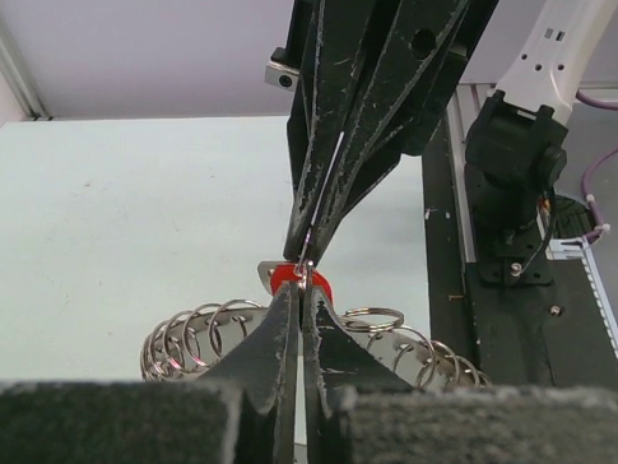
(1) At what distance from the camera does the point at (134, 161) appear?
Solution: Looks like 737 millimeters.
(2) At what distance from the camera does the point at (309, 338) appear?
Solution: Looks like 105 millimeters.
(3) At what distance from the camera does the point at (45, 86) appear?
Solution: Looks like 899 millimeters.
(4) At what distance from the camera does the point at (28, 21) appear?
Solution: Looks like 816 millimeters.
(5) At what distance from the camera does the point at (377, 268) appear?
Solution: Looks like 546 millimeters.
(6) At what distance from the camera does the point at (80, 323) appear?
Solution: Looks like 525 millimeters.
